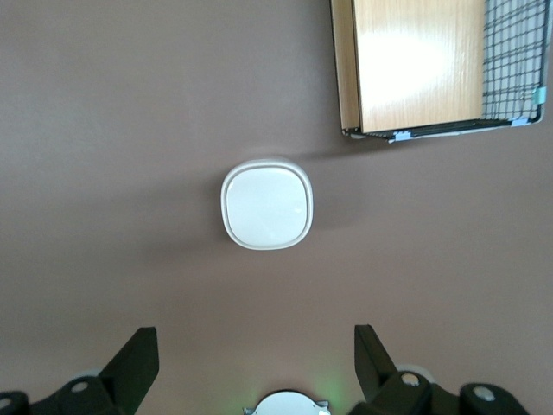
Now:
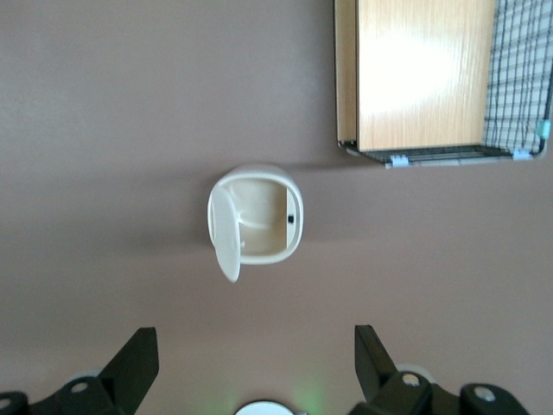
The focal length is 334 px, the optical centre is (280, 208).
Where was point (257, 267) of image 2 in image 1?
[268, 257]
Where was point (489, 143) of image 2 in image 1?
[489, 116]
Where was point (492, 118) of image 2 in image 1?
[490, 93]
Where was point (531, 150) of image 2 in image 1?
[529, 117]
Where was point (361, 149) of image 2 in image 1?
[365, 131]
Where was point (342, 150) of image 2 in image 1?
[347, 137]
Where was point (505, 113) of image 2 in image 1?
[502, 85]
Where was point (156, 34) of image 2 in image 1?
[163, 38]
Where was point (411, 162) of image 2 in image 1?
[413, 136]
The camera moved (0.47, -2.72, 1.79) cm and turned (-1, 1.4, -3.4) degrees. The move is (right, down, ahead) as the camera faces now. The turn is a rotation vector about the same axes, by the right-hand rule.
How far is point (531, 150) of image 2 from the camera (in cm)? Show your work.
Same point in image 1: (529, 117)
Lens distortion: small
Without the rotation = (529, 117) rotated by (1, -1.4, 3.4) degrees = (523, 127)
Parallax in y = 127 - 150 = -23 px
Pixels from centre = 127 - 208 = -81 px
Depth = (focal length · move down - pixels from centre · move ahead) / parallax = (334 · (-2.72) - (-81) · 1.79) / (-23) = (-908.48 - (-144.99)) / (-23) = -763.49 / (-23) = 33.2 cm
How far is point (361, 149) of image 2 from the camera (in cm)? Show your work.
Same point in image 1: (365, 131)
Lens distortion: small
Without the rotation = (365, 131) rotated by (1, -1.4, 3.4) degrees = (361, 130)
Parallax in y = 130 - 149 = -19 px
Pixels from centre = 130 - 208 = -78 px
Depth = (focal length · move down - pixels from centre · move ahead) / parallax = (334 · (-2.72) - (-78) · 1.79) / (-19) = (-908.48 - (-139.62)) / (-19) = -768.86 / (-19) = 40.5 cm
